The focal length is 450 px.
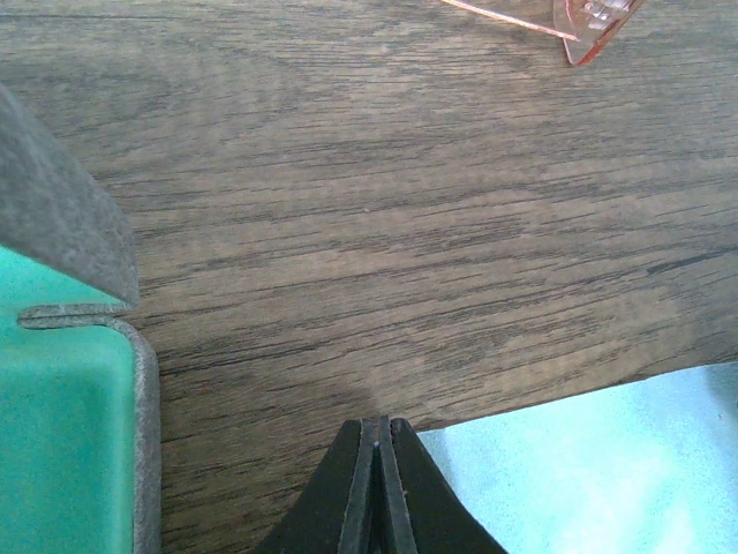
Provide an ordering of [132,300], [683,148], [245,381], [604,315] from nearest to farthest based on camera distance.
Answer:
1. [132,300]
2. [245,381]
3. [604,315]
4. [683,148]

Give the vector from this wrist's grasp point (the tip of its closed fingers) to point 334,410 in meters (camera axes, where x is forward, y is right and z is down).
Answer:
(0.005, -0.009, -0.006)

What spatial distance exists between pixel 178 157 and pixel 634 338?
0.420 ft

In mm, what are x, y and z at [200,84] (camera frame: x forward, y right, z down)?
(119, -46, -52)

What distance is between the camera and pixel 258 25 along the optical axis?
0.13 meters

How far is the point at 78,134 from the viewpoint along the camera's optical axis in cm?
10.8

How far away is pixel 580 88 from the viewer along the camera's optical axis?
146 millimetres

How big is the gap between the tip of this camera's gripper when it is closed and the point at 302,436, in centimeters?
1.6

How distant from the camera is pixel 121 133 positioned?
110mm

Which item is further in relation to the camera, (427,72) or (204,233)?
(427,72)

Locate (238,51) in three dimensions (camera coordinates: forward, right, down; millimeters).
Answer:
(124, -38, -64)

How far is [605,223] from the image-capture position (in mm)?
131

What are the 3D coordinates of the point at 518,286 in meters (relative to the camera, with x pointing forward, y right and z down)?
(0.119, 0.038, 0.002)

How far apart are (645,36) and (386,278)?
0.14 meters

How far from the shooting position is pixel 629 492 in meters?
0.11

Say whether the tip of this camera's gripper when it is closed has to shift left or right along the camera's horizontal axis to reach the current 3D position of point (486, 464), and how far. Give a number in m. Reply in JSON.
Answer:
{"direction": "right", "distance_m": 0.025}

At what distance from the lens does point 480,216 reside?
123 millimetres

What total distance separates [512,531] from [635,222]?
9.3cm

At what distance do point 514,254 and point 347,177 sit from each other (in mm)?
49

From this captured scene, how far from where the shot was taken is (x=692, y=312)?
0.13 metres

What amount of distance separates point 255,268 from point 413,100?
0.07 meters

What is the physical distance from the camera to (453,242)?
11.9cm

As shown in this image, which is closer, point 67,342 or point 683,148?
point 67,342

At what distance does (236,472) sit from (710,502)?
114 mm

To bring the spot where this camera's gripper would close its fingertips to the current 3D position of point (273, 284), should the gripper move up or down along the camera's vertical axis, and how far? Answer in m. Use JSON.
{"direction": "up", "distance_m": 0.034}

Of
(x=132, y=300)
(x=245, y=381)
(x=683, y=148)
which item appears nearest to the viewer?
(x=132, y=300)

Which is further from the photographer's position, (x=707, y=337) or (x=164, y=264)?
(x=707, y=337)
